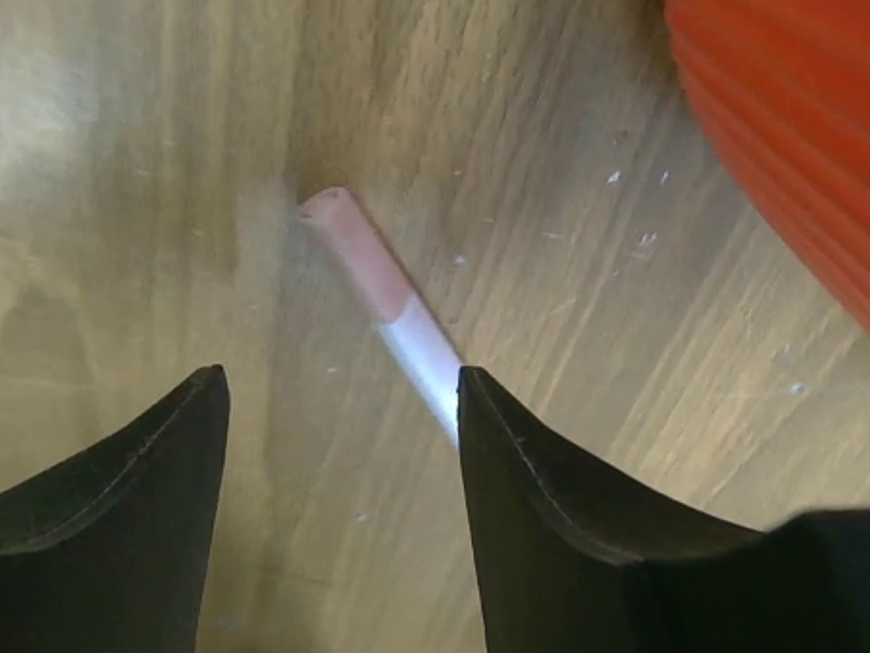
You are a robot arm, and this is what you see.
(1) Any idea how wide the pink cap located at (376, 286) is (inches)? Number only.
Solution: 0.4
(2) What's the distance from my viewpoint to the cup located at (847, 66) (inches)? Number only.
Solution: 2.8
